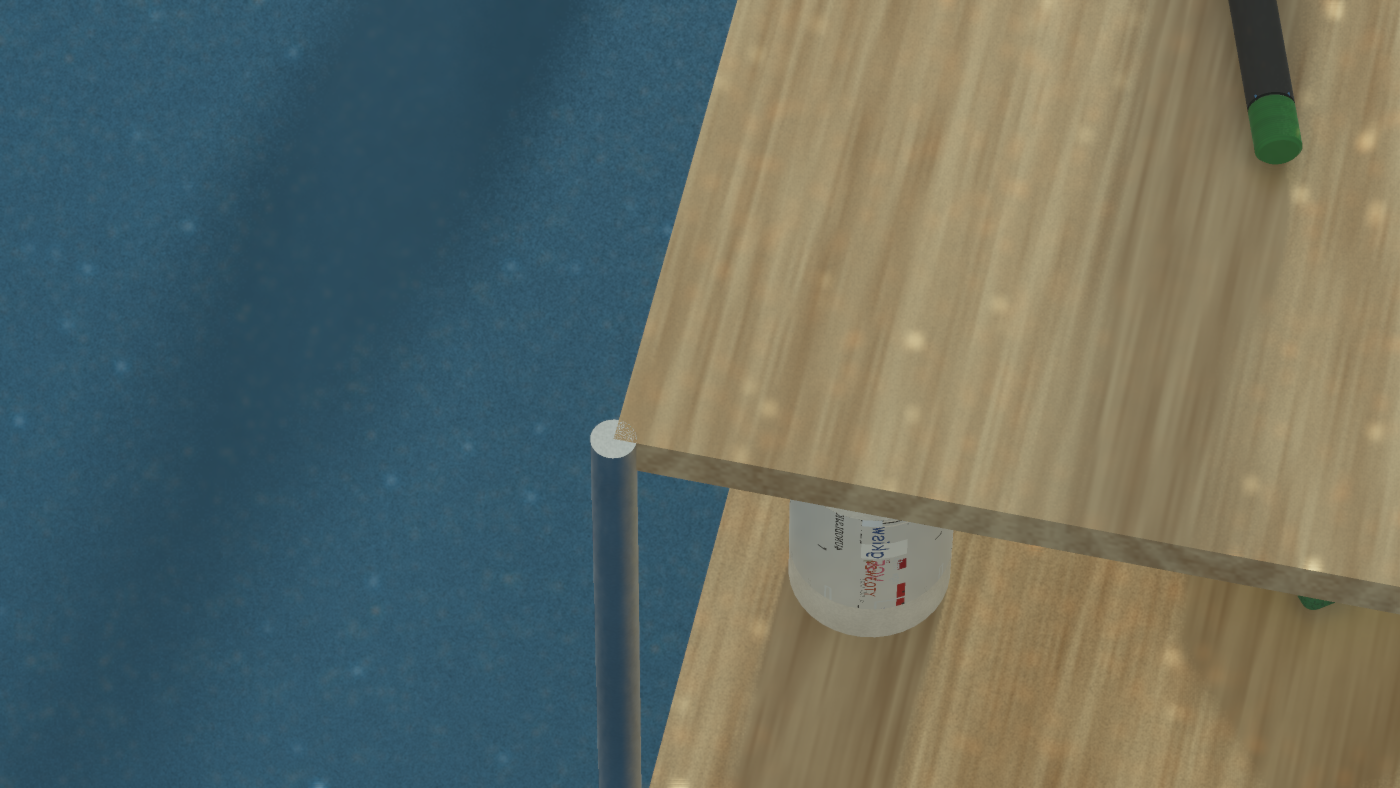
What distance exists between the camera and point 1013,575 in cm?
177.8

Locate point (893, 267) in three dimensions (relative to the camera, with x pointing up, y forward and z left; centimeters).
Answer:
(3.2, 156.5, -4.9)

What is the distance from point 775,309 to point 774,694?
22.5 cm

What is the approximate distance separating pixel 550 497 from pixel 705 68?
0.189 meters

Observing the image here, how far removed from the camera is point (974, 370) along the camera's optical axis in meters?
1.547

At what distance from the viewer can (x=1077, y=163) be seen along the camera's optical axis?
158.3 cm

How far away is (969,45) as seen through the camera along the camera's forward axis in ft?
5.266

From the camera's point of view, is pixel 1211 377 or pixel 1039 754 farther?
pixel 1039 754

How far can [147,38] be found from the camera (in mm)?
2187

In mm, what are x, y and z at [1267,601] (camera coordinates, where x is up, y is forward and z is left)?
(-60, 1773, -163)

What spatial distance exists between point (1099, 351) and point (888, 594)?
8.45 inches

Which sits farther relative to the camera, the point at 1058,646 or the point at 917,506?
the point at 1058,646

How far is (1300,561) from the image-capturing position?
1.515 m

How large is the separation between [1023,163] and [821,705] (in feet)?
0.755

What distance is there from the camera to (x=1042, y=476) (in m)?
1.529

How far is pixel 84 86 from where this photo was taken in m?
2.175

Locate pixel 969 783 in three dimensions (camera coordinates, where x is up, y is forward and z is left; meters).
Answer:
(-0.110, 1.739, -0.076)

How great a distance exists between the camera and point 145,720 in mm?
2027

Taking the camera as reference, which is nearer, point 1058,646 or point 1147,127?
point 1147,127

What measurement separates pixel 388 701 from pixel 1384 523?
58.1 centimetres

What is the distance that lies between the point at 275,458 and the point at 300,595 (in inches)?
2.20
